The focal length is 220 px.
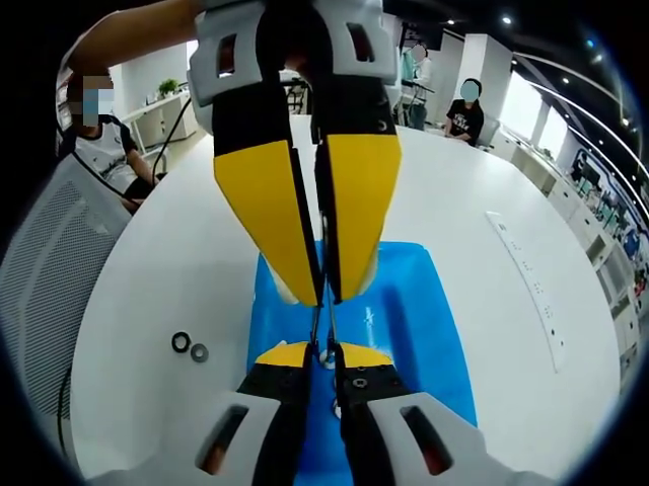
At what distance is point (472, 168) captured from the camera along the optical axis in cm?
43.9

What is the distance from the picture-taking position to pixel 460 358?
0.095 metres

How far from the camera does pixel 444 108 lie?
9.841 ft

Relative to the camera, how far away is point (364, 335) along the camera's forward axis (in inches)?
6.07

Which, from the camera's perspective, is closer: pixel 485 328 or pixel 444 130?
pixel 485 328

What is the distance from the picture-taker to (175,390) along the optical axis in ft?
0.342

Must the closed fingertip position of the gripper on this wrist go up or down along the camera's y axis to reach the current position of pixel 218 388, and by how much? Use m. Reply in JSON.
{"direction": "down", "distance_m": 0.040}

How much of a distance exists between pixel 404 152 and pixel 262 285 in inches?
16.96

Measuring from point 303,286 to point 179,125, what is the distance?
3.460 metres

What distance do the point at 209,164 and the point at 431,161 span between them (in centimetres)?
45.3

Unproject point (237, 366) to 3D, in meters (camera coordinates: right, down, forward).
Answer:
(-0.065, 0.087, 0.130)

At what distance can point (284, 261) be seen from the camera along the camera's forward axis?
2.28 inches

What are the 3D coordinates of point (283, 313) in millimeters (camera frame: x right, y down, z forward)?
(-33, 51, 159)

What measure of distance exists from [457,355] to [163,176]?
0.999 meters

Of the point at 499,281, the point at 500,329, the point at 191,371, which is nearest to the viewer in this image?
the point at 191,371

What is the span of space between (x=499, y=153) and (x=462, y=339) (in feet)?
10.157

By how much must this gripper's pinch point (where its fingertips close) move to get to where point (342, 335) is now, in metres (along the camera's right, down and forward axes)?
(0.008, 0.005, 0.027)

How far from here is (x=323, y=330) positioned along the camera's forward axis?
15.5 cm

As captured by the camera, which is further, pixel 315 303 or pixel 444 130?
pixel 444 130

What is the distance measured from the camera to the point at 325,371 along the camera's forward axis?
13.4 cm

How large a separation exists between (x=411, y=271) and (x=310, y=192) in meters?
0.172

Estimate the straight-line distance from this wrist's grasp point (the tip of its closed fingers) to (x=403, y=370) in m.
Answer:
0.062

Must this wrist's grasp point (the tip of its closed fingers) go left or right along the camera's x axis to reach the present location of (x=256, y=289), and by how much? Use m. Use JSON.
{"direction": "left", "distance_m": 0.045}

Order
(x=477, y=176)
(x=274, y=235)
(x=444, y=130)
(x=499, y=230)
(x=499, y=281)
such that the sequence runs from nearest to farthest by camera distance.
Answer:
1. (x=274, y=235)
2. (x=499, y=281)
3. (x=499, y=230)
4. (x=477, y=176)
5. (x=444, y=130)

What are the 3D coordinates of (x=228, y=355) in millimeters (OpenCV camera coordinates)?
(-73, 81, 134)

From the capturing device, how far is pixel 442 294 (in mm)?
124

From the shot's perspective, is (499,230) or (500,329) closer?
(500,329)
